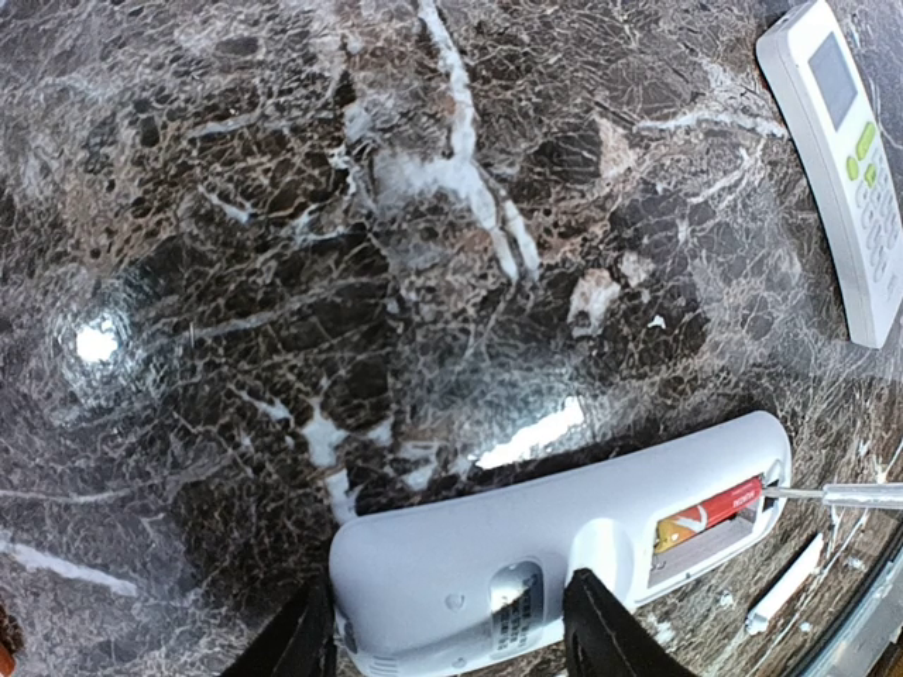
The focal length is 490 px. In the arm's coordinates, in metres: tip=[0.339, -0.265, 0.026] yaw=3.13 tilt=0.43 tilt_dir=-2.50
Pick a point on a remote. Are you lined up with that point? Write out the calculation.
Remote: at (804, 55)
Where the gripper would land: (451, 597)
Error right in the picture ≈ 0.121 m
Error up in the picture ≈ 0.138 m
Picture right, in the arm's axes = (cos(yaw), sin(yaw)) = (cos(3.13), sin(3.13)) = (-1.000, 0.012)
Picture up, in the arm's axes = (-sin(yaw), cos(yaw)) = (-0.012, -1.000)
Move = error right · picture right + error up · picture up = 0.121 · (-1.000, 0.012) + 0.138 · (-0.012, -1.000) = (-0.123, -0.137) m
Goal = tip + move = (0.339, -0.265) + (-0.123, -0.137) = (0.216, -0.402) m
Distance to move = √((-0.123)² + (-0.137)²) = 0.184 m
Lined up (within 0.02 m)? 0.184 ≥ 0.02, so no
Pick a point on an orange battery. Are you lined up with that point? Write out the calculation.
Orange battery: at (675, 529)
Where the gripper would land: (451, 597)
Error right in the picture ≈ 0.057 m
Error up in the picture ≈ 0.005 m
Picture right, in the arm's axes = (cos(yaw), sin(yaw)) = (cos(3.13), sin(3.13)) = (-1.000, 0.012)
Picture up, in the arm's axes = (-sin(yaw), cos(yaw)) = (-0.012, -1.000)
Move = error right · picture right + error up · picture up = 0.057 · (-1.000, 0.012) + 0.005 · (-0.012, -1.000) = (-0.057, -0.004) m
Goal = tip + move = (0.339, -0.265) + (-0.057, -0.004) = (0.282, -0.269) m
Distance to move = √((-0.057)² + (-0.004)²) = 0.057 m
Lined up (within 0.02 m)? 0.057 ≥ 0.02, so no
